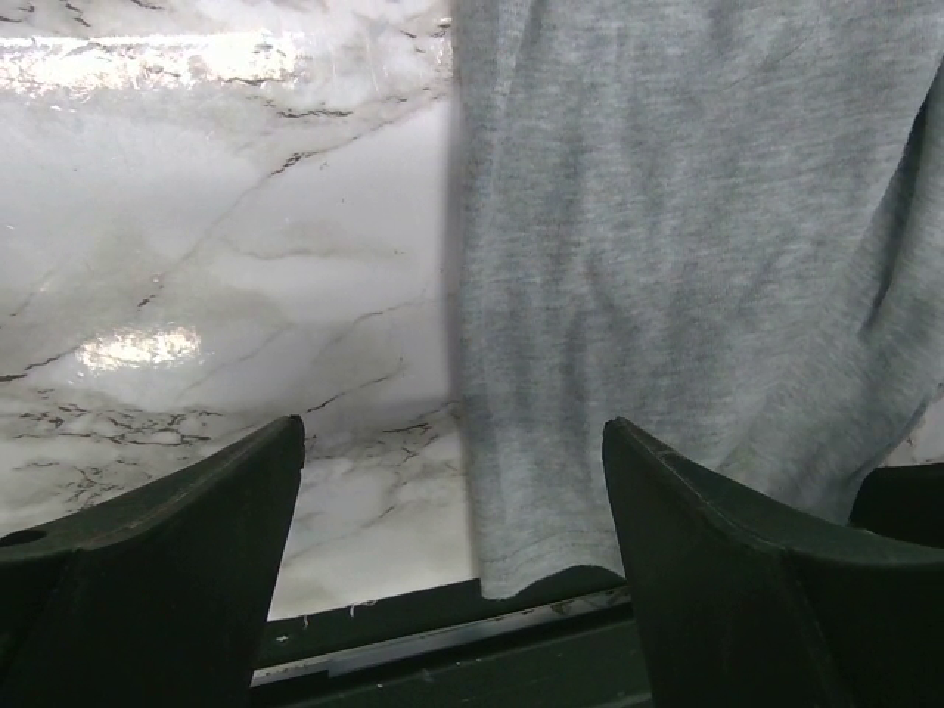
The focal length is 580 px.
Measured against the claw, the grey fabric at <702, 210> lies right.
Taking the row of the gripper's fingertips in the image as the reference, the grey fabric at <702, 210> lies above it.
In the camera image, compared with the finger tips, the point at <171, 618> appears lower.
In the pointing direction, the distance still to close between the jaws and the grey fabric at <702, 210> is 72 mm.
